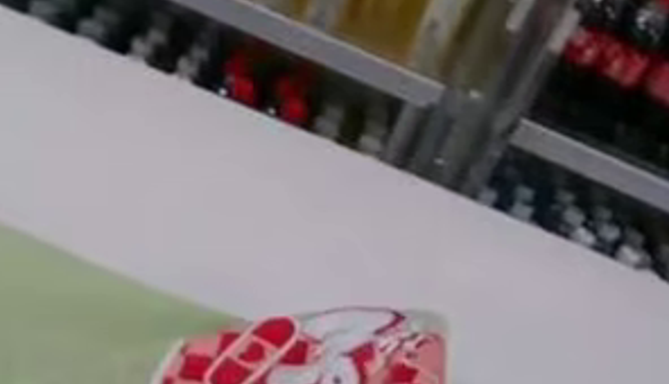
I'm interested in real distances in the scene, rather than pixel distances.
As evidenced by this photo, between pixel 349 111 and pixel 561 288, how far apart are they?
74.6 centimetres

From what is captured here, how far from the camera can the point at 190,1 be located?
995mm

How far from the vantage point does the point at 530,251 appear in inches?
21.72

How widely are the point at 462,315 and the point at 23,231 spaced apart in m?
0.250

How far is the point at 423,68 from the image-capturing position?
1031 mm

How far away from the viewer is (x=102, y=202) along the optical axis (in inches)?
15.69

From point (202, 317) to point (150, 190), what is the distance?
10.0 centimetres

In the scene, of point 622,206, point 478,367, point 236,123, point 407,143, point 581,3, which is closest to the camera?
point 478,367

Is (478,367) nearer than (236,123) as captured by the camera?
Yes

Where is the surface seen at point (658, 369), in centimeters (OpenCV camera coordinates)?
(21.7, 11.9, 48.9)

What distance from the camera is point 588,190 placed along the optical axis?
1289 mm

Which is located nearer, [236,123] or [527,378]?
[527,378]

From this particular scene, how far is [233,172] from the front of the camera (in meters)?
0.475

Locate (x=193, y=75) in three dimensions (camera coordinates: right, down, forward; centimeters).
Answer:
(-20.5, -16.6, 110.8)

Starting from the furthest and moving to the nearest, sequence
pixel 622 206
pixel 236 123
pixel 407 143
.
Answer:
pixel 622 206
pixel 407 143
pixel 236 123

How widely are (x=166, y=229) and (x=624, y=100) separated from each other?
83.4cm

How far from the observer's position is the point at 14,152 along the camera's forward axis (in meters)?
0.404

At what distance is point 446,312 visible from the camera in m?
0.443

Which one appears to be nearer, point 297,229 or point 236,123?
point 297,229

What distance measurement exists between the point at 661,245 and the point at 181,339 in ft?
3.732

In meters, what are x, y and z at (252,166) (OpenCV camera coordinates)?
(-0.054, -0.016, 0.492)

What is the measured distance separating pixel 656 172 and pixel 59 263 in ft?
3.098

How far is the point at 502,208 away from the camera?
122.7cm
